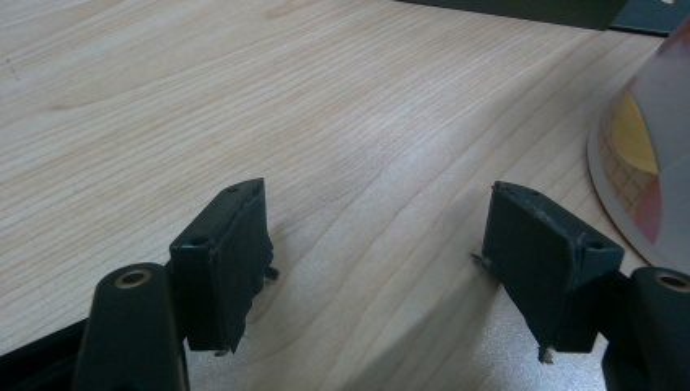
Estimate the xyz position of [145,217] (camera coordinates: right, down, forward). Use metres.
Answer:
(-0.061, 0.007, 0.108)

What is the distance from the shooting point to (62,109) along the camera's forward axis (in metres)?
0.13

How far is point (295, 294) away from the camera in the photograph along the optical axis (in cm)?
9.8

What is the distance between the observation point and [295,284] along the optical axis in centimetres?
9.9

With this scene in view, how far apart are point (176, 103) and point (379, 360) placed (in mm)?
112

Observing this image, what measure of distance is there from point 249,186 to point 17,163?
0.09m

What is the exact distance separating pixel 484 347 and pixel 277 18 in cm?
14.9

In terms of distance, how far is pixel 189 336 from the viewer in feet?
0.20

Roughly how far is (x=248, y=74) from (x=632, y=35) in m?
0.16

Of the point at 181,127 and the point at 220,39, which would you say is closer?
the point at 181,127

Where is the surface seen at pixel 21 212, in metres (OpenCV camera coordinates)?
(-0.100, 0.005, 0.108)

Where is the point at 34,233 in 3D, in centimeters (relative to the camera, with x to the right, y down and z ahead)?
(-9.3, 1.1, 10.5)

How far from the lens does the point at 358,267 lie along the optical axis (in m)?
0.10

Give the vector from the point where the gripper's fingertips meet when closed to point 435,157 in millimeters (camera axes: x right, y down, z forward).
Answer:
(21, -21, 7)

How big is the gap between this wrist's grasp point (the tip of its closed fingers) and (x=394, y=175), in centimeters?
1.6

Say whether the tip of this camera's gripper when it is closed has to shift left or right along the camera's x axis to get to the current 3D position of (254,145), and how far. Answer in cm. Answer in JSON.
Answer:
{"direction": "left", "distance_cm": 4.1}

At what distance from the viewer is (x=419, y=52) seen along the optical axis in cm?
14.5

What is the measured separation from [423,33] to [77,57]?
0.468 ft

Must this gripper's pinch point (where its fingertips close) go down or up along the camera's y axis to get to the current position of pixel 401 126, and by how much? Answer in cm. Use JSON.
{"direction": "up", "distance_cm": 3.2}

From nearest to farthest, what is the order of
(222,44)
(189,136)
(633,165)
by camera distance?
(633,165), (189,136), (222,44)

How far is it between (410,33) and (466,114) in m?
0.05

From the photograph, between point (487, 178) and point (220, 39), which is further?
point (220, 39)

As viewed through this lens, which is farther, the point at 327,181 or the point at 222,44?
the point at 222,44

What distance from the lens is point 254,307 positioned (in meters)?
0.10

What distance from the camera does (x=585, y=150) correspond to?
123 mm

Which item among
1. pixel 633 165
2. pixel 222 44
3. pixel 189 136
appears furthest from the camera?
pixel 222 44

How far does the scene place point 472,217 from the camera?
4.33 inches
